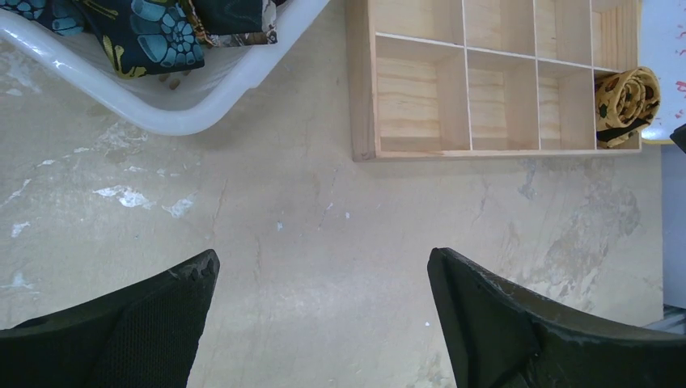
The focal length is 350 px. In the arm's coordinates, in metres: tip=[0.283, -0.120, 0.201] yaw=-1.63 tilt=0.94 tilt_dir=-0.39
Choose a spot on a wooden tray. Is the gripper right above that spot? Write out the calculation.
Wooden tray: pixel (487, 76)
Where the gripper would land: (255, 232)
Offset right in the picture ≈ 0.279 m
Offset up in the picture ≈ 0.190 m
Picture right, in the arm's axes = (cos(yaw), sin(yaw)) = (cos(-1.63), sin(-1.63)) = (-0.059, -0.998)
Picture up, in the arm's axes = (-sin(yaw), cos(yaw)) = (0.998, -0.059)
Move = offset right · picture right + offset up · picture up = 0.279 · (-0.059, -0.998) + 0.190 · (0.998, -0.059) = (0.173, -0.290) m
New position = tip + move = (0.283, -0.120) + (0.173, -0.290) = (0.456, -0.410) m
Distance to move = √(0.173² + (-0.290)²) = 0.338 m
Lined up (within 0.02 m)? 0.338 ≥ 0.02, so no
